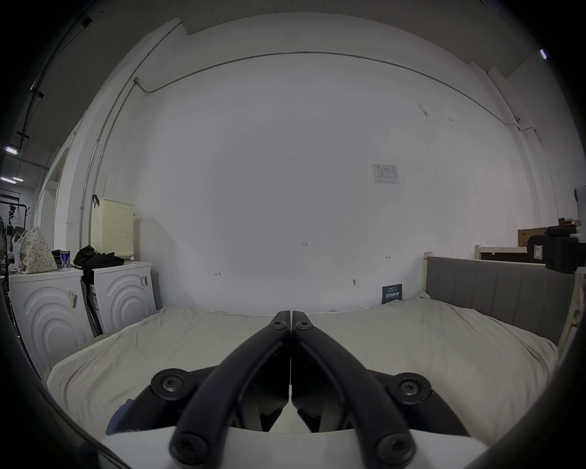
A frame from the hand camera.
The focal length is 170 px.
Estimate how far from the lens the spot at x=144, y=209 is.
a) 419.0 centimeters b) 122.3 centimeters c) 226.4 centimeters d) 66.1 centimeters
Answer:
b
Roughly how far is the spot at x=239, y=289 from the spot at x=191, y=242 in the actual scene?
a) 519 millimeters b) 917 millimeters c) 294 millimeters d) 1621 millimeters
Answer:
a
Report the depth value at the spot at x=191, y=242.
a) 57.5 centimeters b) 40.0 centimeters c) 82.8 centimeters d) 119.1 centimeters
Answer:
d
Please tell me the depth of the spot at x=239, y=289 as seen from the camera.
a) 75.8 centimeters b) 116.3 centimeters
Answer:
b
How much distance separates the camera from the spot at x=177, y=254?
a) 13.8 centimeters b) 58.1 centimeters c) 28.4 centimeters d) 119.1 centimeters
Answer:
d
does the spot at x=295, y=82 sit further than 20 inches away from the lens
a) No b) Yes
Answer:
b
